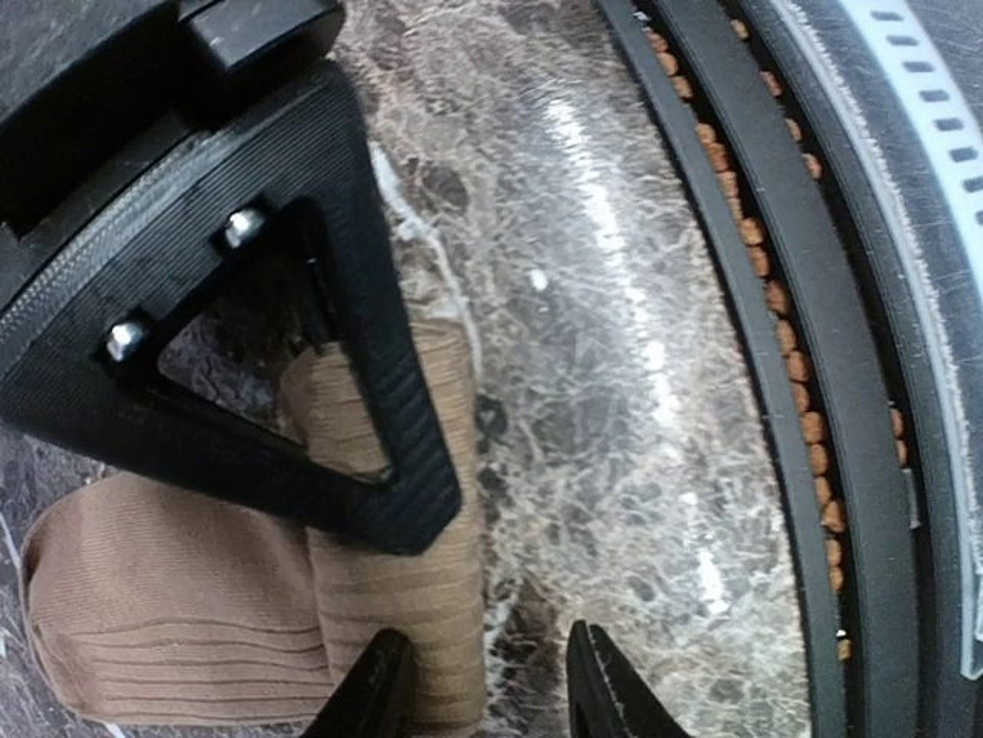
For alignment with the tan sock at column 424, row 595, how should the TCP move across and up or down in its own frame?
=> Left: 0.5 inches and up: 0.5 inches.
